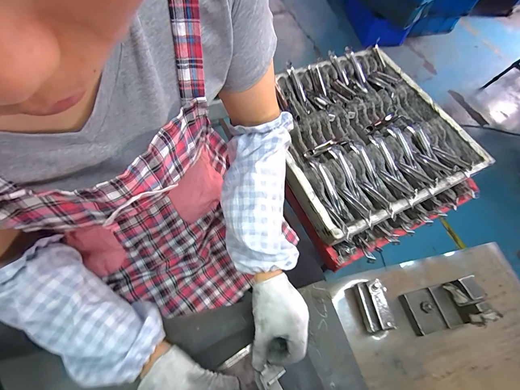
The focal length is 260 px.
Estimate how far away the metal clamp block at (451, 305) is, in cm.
41.2
